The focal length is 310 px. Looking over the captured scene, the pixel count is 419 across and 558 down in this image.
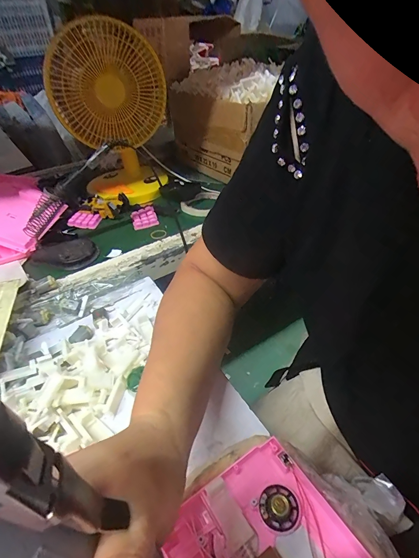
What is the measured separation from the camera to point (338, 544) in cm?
21.2

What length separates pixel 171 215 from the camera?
0.650 m

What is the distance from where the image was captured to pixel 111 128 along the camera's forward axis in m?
0.645

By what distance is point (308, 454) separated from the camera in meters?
0.350

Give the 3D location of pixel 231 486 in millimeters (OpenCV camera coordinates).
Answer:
(17, 165, 248)

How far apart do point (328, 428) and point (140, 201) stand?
0.567m

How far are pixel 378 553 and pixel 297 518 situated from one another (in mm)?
53

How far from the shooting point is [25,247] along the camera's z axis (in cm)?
54.2

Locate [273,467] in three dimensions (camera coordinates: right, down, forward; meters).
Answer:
(0.051, 0.152, 0.252)

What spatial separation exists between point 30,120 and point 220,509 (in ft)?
6.501

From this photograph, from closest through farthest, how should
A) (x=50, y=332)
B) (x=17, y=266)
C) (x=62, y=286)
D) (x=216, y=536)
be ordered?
1. (x=216, y=536)
2. (x=50, y=332)
3. (x=62, y=286)
4. (x=17, y=266)

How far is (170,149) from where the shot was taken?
2.809 feet

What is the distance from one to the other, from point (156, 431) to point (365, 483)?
0.618 ft

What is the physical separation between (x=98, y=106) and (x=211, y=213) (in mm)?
434

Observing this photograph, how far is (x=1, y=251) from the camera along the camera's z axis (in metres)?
0.545

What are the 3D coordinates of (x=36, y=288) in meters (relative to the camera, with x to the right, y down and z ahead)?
(-0.254, 0.014, 0.460)

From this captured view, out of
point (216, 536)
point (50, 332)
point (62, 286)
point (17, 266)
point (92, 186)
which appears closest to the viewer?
point (216, 536)

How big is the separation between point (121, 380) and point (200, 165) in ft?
2.105

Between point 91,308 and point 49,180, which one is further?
point 49,180

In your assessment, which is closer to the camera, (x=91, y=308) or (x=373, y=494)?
(x=373, y=494)

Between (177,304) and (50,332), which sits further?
(50,332)

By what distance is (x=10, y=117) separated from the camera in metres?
1.492

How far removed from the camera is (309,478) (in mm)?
244
